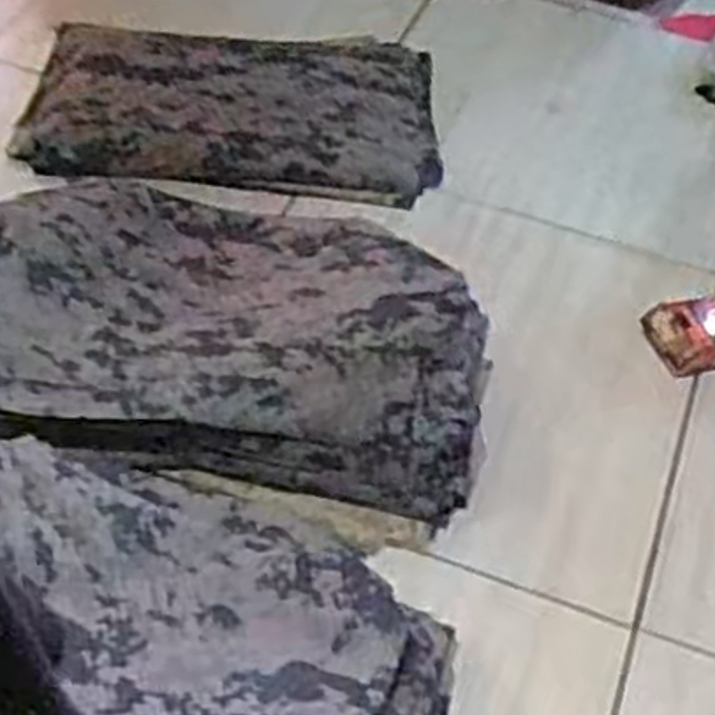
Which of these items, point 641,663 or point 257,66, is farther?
point 257,66

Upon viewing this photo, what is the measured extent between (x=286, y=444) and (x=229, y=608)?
0.152 meters

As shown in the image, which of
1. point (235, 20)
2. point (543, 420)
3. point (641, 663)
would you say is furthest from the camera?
point (235, 20)

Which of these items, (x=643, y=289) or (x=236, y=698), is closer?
(x=236, y=698)

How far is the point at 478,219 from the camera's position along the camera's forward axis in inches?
45.98

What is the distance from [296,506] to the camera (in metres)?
0.897

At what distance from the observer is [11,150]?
124.1 cm

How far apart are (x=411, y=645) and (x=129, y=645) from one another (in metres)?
0.177

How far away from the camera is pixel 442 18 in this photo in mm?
1586

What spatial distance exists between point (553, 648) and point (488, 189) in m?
0.552

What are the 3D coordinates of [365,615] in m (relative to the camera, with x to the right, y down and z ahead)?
(0.005, 0.166, 0.771)

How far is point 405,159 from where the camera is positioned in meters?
1.240

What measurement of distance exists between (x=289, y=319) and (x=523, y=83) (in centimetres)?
50.2

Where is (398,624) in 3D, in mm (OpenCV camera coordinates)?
(26, 170, 766)

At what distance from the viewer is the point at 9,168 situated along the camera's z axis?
4.043 ft

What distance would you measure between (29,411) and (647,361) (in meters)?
0.523

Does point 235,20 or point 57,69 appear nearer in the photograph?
point 57,69

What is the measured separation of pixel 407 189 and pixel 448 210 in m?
0.048

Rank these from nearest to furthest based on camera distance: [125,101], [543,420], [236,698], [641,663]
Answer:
[236,698] → [641,663] → [543,420] → [125,101]

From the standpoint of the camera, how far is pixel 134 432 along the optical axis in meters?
0.892

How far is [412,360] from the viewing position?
0.913 meters

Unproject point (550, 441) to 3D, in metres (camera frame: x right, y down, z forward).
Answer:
(0.161, 0.070, 0.997)

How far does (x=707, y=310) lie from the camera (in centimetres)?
106.4
